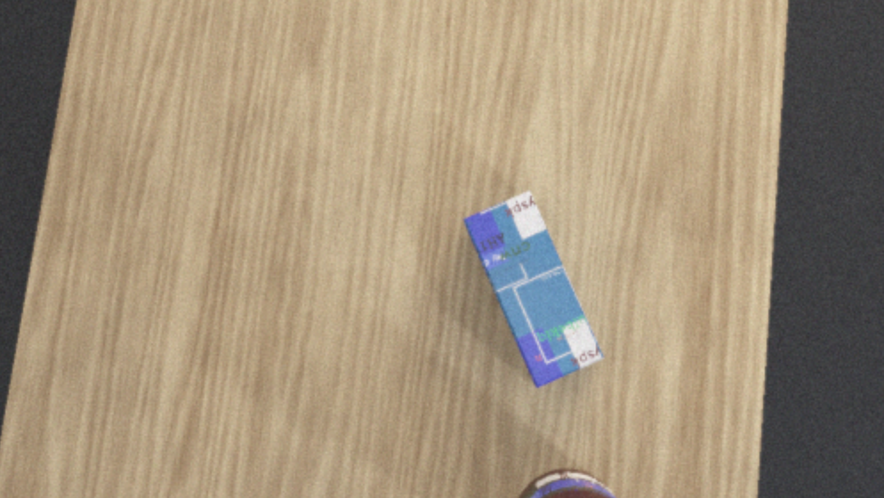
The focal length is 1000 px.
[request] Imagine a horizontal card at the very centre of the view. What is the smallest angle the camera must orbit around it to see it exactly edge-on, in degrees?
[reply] 83
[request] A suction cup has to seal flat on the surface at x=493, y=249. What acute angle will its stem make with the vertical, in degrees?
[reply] 0
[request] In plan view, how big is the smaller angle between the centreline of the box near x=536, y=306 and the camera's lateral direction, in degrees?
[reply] 67
